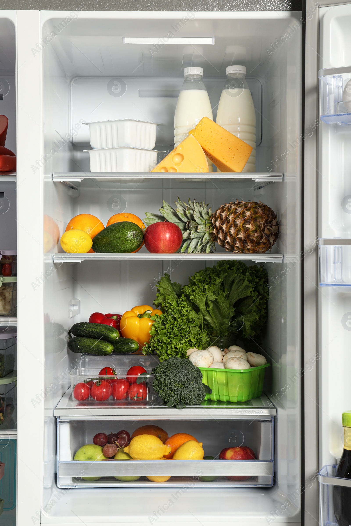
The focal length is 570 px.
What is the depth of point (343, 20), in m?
1.087
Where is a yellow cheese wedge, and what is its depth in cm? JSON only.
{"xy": [221, 146], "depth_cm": 131.2}
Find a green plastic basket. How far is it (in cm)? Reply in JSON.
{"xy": [234, 383], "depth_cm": 129.3}
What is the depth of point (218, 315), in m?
1.378
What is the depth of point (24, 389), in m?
1.174
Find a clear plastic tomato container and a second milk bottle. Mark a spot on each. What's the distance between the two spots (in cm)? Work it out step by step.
Clear plastic tomato container: at (111, 387), depth ≈ 129.7 cm
Second milk bottle: at (239, 111), depth ≈ 135.9 cm
Offset in the image plane ≈ 70.7 cm
Depth offset = 135.9 - 129.7 = 6.2 cm
Straight-line distance = √(offset in the image plane² + depth offset²) = √(70.7² + 6.2²) = 71.0 cm
